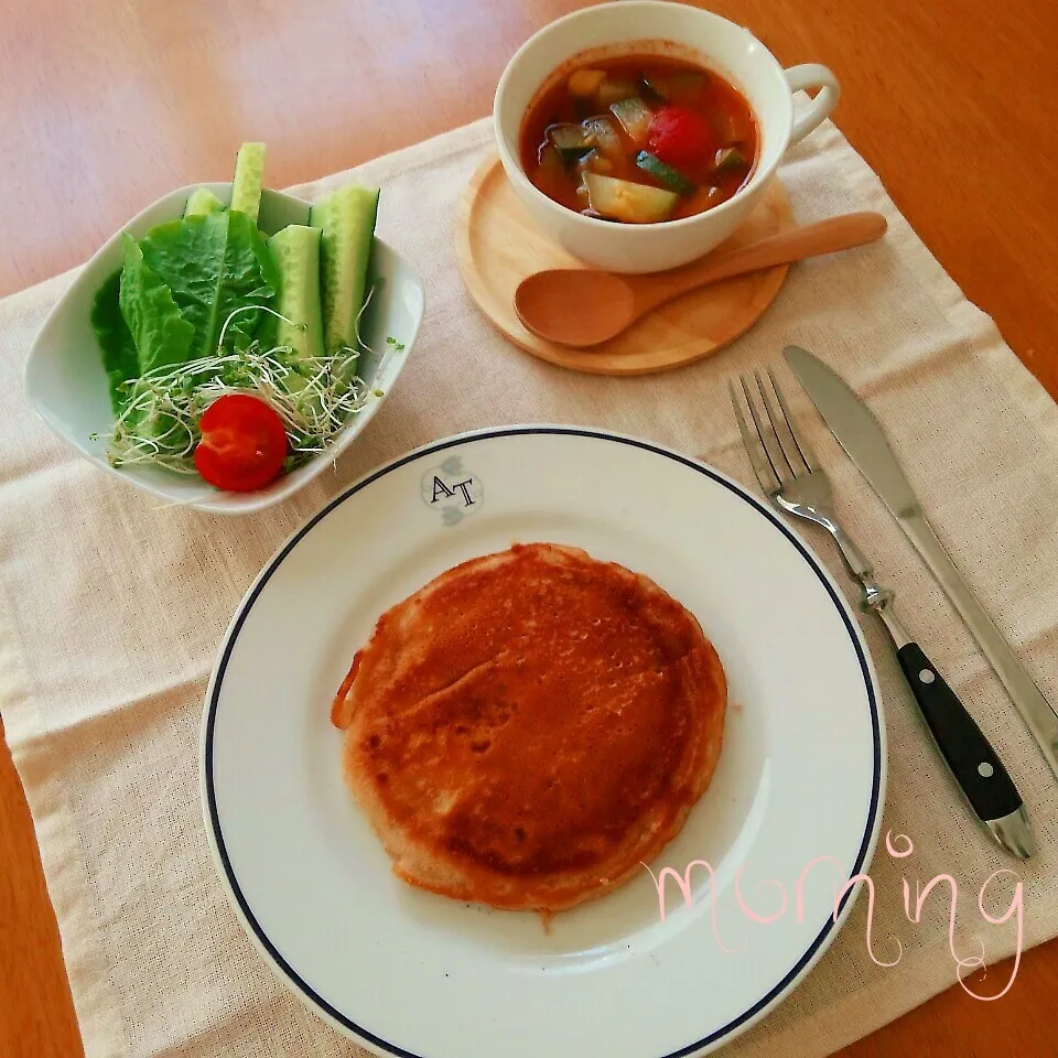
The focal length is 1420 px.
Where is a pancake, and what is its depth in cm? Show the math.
Pixel: (532, 729)
Opposite edges: (357, 798), (714, 652)
Size in pixels = √((714 − 357)² + (798 − 652)²) = 386 px
Actual size ≈ 13.5 cm
Depth = focal length × actual size / size in pixels = 1420 × 13.5 / 386 = 49.7 cm
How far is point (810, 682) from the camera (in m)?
0.507
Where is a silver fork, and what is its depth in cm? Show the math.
Pixel: (922, 678)
Opposite edges: (741, 380), (1028, 856)
Size in pixels = √((1028 − 741)² + (856 − 380)²) = 556 px
Actual size ≈ 20.7 cm
Depth = focal length × actual size / size in pixels = 1420 × 20.7 / 556 = 52.9 cm
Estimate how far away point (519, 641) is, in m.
0.508
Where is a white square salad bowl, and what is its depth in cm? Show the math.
Pixel: (87, 385)
Opposite edges: (28, 391), (421, 319)
Size in pixels = √((421 − 28)² + (391 − 319)²) = 400 px
Actual size ≈ 15.6 cm
Depth = focal length × actual size / size in pixels = 1420 × 15.6 / 400 = 55.4 cm
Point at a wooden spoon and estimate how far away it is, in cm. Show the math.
Pixel: (640, 295)
Opposite edges: (521, 319), (885, 223)
Size in pixels = √((885 − 521)² + (319 − 223)²) = 376 px
Actual size ≈ 15.7 cm
Depth = focal length × actual size / size in pixels = 1420 × 15.7 / 376 = 59.3 cm
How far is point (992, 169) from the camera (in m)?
0.635
